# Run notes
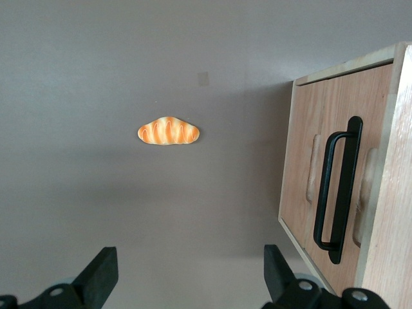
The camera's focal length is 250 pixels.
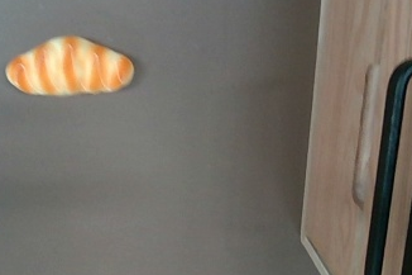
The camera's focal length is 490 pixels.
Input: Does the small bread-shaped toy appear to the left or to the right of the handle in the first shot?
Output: left
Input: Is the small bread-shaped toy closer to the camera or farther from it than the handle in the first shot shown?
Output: farther
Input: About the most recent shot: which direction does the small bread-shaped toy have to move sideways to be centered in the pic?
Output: right
